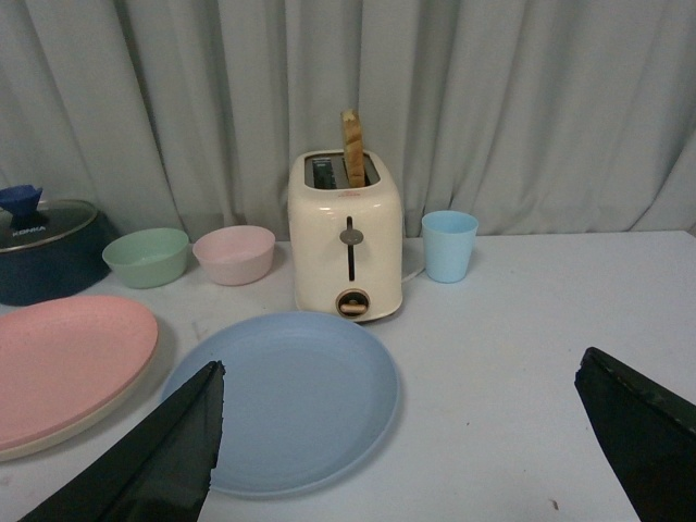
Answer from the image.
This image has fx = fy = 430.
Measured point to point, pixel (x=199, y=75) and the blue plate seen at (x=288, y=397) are 0.423 m apart.
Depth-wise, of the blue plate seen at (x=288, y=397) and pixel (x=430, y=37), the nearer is the blue plate seen at (x=288, y=397).
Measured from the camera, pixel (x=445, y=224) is 0.631 m away.
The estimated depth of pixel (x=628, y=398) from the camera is 0.083 m.
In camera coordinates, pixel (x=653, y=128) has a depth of 0.626 m.
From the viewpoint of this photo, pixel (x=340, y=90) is 0.588 m away.
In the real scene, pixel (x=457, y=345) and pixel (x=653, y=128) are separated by 0.450 m, point to point.
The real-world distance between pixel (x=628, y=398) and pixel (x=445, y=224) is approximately 0.562 m.
